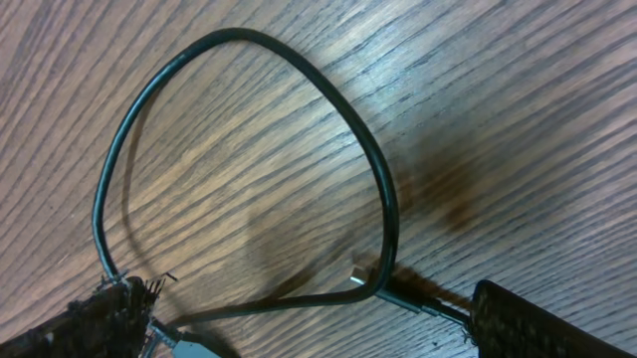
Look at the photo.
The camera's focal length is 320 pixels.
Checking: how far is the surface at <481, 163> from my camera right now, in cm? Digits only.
11.9

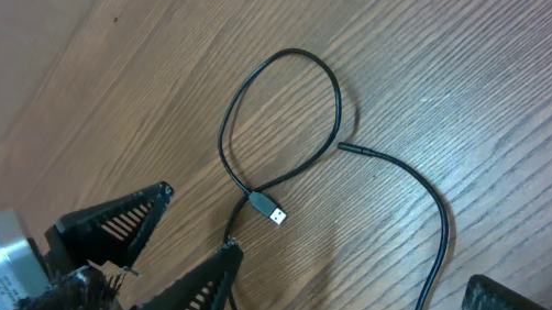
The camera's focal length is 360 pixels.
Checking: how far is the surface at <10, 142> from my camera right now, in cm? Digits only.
69.2

